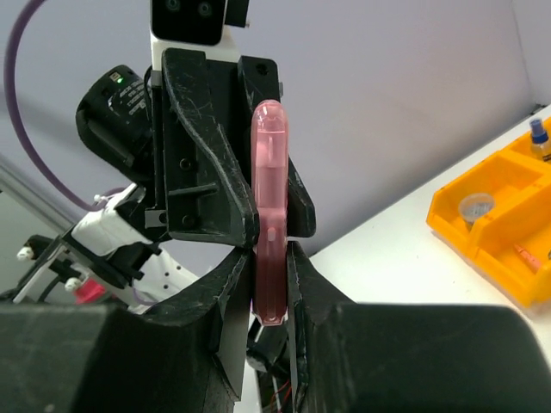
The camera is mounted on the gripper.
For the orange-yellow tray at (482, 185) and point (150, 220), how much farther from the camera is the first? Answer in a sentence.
Behind point (150, 220), at a greater camera distance, sits the orange-yellow tray at (482, 185), by 44.6 centimetres.
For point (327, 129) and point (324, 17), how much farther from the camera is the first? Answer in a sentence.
Behind point (324, 17), at a greater camera distance, sits point (327, 129), by 9.9 centimetres.
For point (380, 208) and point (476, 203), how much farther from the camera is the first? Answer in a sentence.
Behind point (476, 203), at a greater camera distance, sits point (380, 208), by 24.8 centimetres.
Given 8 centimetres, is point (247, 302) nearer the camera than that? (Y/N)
N.
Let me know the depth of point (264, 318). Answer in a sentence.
Point (264, 318) sits 12.4 centimetres from the camera.
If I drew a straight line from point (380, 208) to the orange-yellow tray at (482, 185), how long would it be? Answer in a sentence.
Point (380, 208) and the orange-yellow tray at (482, 185) sit about 25.4 centimetres from each other.
